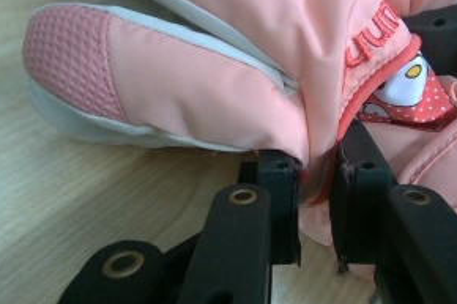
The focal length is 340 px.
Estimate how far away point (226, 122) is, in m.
0.08
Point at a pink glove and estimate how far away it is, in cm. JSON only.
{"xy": [262, 85], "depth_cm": 8.0}
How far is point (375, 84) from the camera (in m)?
0.08
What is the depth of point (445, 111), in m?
0.08
